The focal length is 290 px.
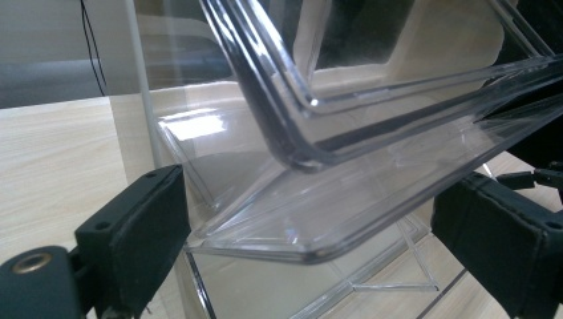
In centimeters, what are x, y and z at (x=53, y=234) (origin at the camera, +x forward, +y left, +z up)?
(23.6, 18.8, -6.2)

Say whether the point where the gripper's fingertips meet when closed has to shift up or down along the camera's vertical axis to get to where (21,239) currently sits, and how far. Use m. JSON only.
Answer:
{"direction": "down", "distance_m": 0.056}

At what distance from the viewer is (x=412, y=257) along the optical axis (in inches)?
11.31

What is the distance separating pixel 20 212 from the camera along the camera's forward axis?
0.246m

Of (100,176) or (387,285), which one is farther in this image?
(100,176)

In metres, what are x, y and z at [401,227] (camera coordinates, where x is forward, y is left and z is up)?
(0.305, -0.127, -0.072)

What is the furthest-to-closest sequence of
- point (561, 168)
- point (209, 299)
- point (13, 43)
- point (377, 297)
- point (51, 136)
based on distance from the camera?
point (13, 43), point (561, 168), point (51, 136), point (377, 297), point (209, 299)

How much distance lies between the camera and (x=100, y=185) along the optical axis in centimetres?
28.2

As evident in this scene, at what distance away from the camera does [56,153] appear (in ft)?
0.996

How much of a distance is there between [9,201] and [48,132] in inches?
4.08

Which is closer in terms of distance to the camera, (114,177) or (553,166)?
(114,177)

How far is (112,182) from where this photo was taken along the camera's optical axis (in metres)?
0.288

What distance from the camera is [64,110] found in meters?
0.358

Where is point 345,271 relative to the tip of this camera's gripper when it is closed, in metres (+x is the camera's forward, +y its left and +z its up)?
(0.145, -0.048, -0.093)

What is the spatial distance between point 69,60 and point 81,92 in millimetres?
148

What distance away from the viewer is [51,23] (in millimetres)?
1158

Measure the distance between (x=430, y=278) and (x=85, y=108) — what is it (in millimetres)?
444

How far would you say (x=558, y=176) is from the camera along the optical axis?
1.139 feet

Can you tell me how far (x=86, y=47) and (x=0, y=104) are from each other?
400mm

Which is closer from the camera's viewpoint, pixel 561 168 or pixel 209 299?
pixel 209 299

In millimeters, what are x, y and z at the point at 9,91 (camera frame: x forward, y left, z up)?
(1187, 1126, 285)

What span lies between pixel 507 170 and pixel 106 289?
0.559 metres

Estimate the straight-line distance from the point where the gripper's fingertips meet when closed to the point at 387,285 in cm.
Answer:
19.8

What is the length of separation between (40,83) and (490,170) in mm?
1616

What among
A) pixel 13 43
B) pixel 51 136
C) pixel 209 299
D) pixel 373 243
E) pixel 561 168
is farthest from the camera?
pixel 13 43

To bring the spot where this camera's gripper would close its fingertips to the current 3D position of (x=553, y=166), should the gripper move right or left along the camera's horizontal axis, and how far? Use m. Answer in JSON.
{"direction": "right", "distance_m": 0.346}

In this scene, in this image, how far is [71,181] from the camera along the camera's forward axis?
28.0cm
